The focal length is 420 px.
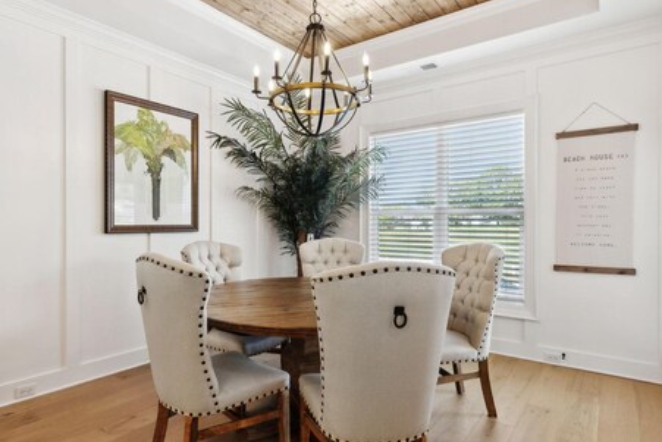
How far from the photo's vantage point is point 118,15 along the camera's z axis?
2.98 meters

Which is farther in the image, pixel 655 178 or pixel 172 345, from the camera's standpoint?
pixel 655 178

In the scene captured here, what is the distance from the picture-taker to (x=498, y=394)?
294 centimetres

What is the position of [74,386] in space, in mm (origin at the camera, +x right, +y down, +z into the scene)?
(-1870, 1208, 2909)

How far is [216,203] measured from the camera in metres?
4.14

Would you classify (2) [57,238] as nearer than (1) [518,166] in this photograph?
Yes

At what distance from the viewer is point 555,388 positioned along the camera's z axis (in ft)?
10.0

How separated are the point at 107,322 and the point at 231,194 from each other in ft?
5.57

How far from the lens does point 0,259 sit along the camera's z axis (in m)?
2.58

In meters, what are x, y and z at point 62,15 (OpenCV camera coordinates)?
(-1.90, -1.45, 2.89)

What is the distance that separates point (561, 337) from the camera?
11.7 feet

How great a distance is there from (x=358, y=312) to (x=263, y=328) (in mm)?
506

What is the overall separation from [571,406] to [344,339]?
213cm

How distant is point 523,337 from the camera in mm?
3733

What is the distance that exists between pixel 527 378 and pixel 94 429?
299cm

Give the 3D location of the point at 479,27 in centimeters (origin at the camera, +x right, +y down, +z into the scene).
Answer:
(121, -159, 359)

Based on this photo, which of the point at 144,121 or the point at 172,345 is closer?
the point at 172,345

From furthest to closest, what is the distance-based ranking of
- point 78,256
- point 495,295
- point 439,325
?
point 78,256 → point 495,295 → point 439,325

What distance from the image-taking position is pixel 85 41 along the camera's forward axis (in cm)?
306

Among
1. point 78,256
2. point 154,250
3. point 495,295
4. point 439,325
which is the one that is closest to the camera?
point 439,325

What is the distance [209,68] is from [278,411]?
3.26 m

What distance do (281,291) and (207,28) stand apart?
92.1 inches

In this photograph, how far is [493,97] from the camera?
12.9 feet
